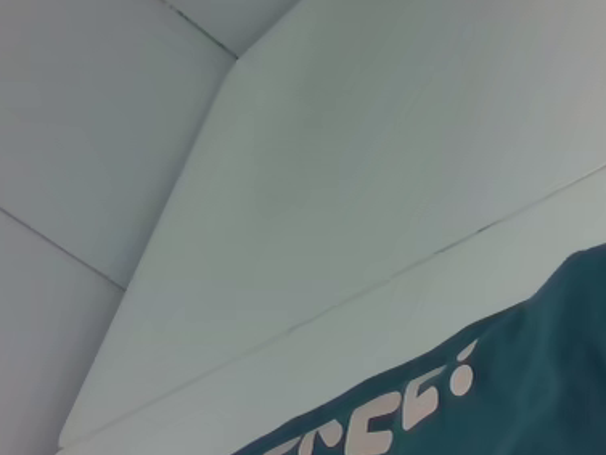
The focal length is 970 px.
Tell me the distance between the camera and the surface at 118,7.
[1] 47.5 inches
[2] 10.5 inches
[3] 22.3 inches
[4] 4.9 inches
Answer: 1
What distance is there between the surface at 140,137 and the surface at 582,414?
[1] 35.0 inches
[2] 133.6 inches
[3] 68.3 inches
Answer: 1
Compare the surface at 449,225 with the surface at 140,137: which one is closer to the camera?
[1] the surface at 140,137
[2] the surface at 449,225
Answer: 2
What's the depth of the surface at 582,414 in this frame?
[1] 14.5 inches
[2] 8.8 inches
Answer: 1
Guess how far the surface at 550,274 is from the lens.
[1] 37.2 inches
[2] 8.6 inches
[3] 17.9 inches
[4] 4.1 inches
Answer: 3
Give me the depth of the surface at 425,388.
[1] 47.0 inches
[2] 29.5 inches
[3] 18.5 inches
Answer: 3
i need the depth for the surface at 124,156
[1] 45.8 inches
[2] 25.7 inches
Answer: 1
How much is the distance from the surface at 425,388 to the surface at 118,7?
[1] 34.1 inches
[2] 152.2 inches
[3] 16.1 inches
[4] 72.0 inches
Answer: 1
